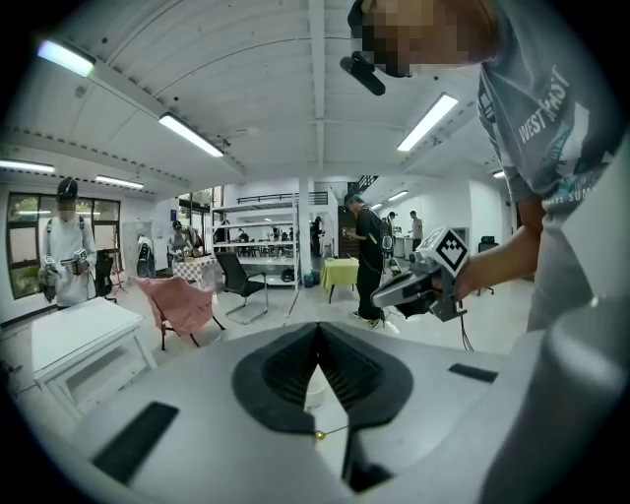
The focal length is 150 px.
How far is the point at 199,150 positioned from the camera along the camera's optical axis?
2.011m

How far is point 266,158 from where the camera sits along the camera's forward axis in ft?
9.351

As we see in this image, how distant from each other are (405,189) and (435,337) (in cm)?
486.5

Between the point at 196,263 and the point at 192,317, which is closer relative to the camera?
the point at 192,317

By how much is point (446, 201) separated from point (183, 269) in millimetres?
6092

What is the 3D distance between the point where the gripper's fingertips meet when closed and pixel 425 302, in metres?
0.213

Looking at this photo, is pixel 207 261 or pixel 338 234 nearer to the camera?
pixel 207 261

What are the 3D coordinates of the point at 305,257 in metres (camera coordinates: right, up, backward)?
(-0.268, -0.125, -3.477)

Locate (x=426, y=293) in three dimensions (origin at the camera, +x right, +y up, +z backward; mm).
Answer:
(183, -70, -210)

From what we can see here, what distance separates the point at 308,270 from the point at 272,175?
2455 mm

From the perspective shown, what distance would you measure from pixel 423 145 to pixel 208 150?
3748 mm

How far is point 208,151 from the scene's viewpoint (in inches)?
65.59

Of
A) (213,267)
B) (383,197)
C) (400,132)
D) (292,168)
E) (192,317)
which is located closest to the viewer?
(192,317)

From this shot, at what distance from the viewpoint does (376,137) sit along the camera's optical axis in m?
2.158

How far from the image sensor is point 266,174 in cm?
325.7

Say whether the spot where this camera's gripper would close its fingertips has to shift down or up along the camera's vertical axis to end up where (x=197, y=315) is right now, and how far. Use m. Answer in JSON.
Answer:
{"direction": "down", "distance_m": 0.552}

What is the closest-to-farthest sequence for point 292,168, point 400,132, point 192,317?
point 192,317
point 400,132
point 292,168

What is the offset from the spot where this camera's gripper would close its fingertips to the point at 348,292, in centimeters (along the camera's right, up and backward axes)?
(62.0, -74.9, -270.8)

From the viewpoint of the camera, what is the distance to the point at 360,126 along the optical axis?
1.909 meters

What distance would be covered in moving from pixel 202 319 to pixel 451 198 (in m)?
5.337

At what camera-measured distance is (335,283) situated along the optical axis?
236.5 centimetres

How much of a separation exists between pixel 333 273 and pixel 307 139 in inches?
95.37

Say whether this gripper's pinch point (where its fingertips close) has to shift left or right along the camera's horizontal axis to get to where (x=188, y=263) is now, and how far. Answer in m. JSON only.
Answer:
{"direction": "left", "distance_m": 2.196}

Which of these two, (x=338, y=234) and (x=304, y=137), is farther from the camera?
(x=338, y=234)

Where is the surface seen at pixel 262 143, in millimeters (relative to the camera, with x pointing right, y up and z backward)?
(-1002, 2003, -2267)

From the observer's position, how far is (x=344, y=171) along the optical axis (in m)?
3.222

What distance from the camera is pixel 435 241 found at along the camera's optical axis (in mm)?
201
